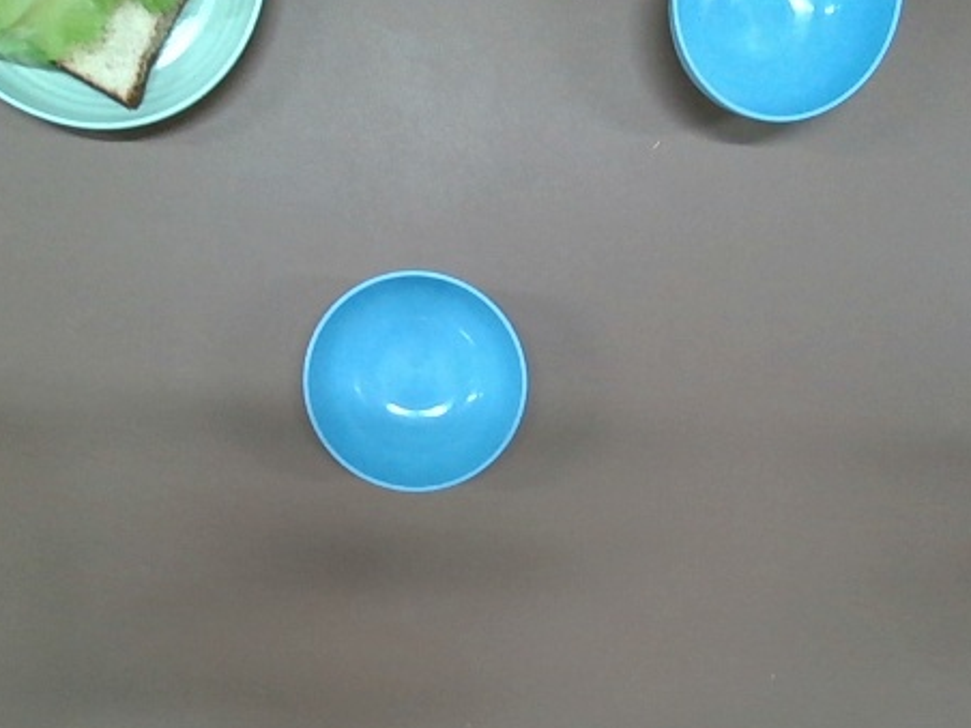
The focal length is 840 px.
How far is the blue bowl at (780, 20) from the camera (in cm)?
48.3
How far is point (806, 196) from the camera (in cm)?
54.7
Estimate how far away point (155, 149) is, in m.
0.51
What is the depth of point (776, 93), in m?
0.51
